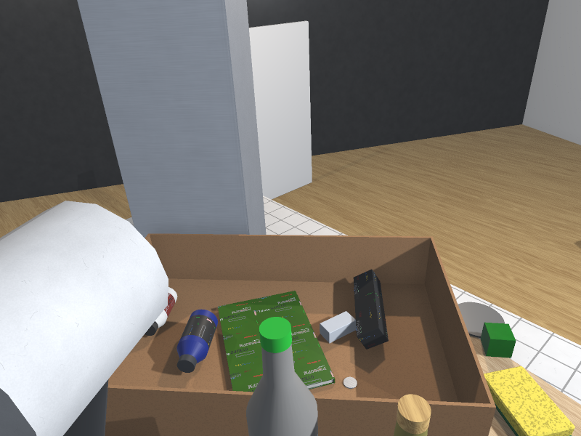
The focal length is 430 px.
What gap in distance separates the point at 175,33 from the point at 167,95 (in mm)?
112

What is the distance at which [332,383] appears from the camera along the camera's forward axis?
706 millimetres

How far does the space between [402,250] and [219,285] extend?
1.319 feet

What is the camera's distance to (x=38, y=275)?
22.0 centimetres

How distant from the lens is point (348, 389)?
27.36 inches

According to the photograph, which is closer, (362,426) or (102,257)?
(102,257)

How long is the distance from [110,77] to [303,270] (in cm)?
54.1

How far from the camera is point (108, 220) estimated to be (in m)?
0.269

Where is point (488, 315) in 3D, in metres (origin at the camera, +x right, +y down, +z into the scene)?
(0.382, 0.187, 0.830)

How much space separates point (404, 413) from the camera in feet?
1.296

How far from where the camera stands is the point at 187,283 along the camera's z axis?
965 mm

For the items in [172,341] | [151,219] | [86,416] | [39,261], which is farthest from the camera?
[151,219]

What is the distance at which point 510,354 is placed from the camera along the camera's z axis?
73.6 cm

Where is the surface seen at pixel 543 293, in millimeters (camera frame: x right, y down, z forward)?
(1283, 381, 2178)

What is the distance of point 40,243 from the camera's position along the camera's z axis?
0.235m

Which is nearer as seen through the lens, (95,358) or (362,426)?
(95,358)

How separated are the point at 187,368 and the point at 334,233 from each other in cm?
54.6

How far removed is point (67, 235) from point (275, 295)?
0.673 metres

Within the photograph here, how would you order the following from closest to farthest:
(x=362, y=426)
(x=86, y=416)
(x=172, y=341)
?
(x=86, y=416) → (x=362, y=426) → (x=172, y=341)

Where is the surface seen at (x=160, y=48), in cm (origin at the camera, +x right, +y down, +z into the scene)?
(-23.2, -30.2, 76.5)

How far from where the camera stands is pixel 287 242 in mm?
905

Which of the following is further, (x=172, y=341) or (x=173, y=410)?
(x=172, y=341)

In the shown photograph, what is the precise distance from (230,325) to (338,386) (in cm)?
23.9
